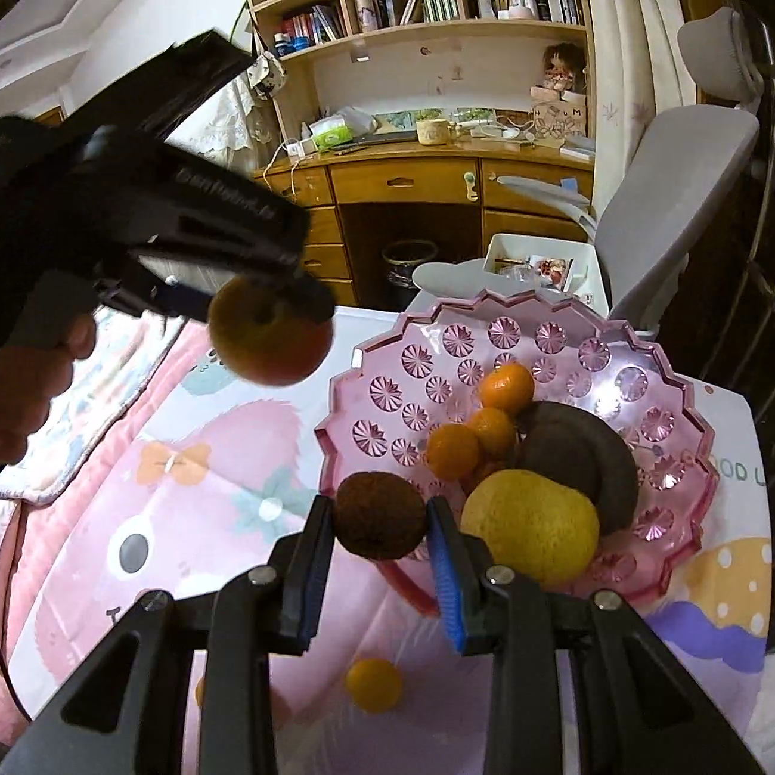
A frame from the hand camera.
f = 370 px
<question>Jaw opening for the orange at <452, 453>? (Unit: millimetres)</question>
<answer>Close to 37 mm.</answer>
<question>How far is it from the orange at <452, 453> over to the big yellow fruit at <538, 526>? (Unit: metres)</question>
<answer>My estimate is 0.101 m.</answer>
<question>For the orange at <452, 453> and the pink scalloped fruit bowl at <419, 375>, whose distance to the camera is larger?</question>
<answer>It would be the pink scalloped fruit bowl.</answer>
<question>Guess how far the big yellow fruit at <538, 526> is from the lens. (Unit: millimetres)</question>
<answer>The camera is 142 mm from the big yellow fruit at <538, 526>.</answer>
